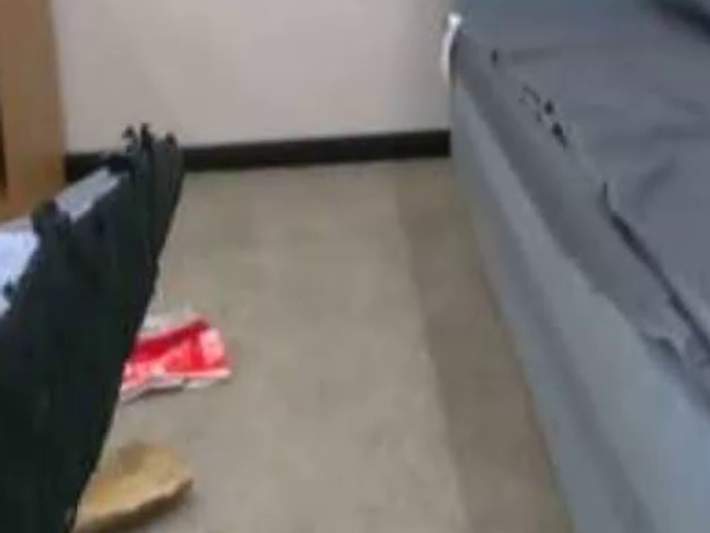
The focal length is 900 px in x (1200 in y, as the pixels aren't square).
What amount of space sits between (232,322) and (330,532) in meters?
0.461

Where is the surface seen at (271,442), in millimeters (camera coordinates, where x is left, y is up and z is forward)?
(102, -166, 1182)

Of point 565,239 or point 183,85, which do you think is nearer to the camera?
point 565,239

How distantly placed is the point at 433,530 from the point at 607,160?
1.206ft

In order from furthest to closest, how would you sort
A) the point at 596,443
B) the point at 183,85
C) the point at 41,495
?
1. the point at 183,85
2. the point at 596,443
3. the point at 41,495

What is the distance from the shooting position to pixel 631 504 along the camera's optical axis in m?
0.755

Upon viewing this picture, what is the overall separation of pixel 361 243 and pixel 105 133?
0.635m

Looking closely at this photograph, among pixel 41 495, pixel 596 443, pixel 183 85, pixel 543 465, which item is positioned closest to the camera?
pixel 41 495

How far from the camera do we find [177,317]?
1328 millimetres

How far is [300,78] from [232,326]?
641 millimetres

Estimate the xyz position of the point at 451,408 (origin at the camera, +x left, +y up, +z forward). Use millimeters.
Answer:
(-134, -143, 1215)

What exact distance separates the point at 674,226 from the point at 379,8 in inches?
48.00

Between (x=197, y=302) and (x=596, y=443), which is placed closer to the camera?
(x=596, y=443)

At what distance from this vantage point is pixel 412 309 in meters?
1.438

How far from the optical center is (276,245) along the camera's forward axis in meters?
1.656

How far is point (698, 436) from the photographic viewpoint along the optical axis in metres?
0.582

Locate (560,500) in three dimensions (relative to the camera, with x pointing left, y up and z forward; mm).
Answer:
(-243, -206, 1047)

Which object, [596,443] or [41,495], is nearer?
[41,495]

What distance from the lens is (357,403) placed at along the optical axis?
1.239 m

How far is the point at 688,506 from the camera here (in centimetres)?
59.0

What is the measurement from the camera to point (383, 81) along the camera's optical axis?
195.2cm

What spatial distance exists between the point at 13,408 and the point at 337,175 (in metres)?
1.855

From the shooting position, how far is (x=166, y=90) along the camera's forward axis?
1.937 metres
